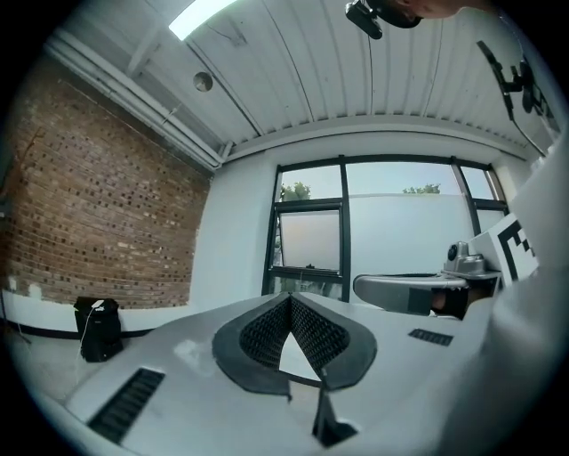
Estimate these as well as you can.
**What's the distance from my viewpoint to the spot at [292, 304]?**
The depth is 9.6 centimetres.

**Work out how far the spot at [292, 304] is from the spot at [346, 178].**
It comes to 166.8 centimetres.

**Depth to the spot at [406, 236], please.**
The depth is 113.8 centimetres.

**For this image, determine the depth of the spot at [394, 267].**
Looks like 111.2 centimetres.

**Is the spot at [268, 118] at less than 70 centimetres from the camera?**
No

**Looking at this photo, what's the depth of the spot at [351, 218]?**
The depth is 139.1 centimetres.

